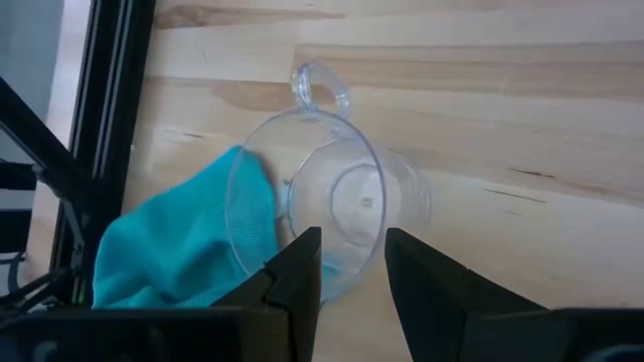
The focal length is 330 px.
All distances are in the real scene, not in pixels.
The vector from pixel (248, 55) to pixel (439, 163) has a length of 0.168 meters.
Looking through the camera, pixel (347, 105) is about 0.208 meters away.
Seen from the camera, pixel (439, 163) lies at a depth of 0.180 meters.
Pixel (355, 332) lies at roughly 0.196 meters from the camera.
